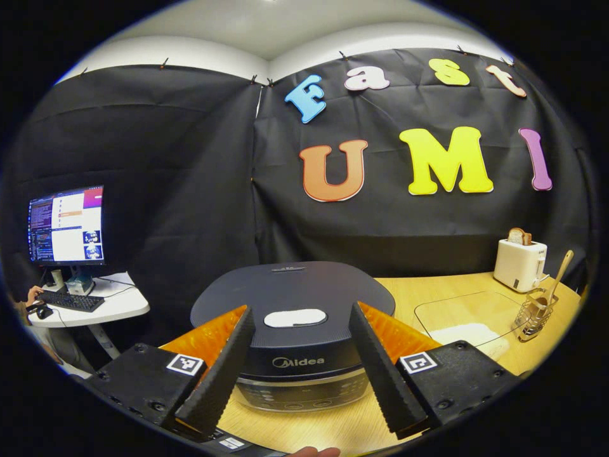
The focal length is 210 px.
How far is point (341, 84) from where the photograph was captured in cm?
72.4

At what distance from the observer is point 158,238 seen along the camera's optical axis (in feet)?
2.381

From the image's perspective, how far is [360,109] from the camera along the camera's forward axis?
2.278ft

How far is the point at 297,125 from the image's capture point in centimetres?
86.9

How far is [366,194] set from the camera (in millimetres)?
706

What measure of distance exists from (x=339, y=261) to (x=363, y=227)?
185mm

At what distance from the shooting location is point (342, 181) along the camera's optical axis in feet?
2.475

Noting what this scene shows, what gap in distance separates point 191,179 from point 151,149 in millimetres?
268

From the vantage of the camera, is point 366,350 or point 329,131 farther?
point 329,131

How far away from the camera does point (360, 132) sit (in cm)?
70.6

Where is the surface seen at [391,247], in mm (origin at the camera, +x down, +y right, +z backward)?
(79, 313, -677)

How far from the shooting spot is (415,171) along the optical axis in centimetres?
60.3

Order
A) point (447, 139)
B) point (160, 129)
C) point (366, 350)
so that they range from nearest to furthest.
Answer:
point (366, 350), point (447, 139), point (160, 129)

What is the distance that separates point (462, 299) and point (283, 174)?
889 millimetres

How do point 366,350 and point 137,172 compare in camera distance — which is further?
point 137,172

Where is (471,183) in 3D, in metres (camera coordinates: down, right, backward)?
(-0.176, 0.559, -0.489)

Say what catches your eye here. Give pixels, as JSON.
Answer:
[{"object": "small white side table", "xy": [117, 306]}, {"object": "wire chopstick holder", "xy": [532, 315]}, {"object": "keyboard", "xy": [70, 301]}, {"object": "lit monitor", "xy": [66, 225]}, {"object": "white toaster", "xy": [520, 264]}, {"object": "wooden spoon", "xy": [557, 278]}]

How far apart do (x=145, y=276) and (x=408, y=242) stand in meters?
1.110
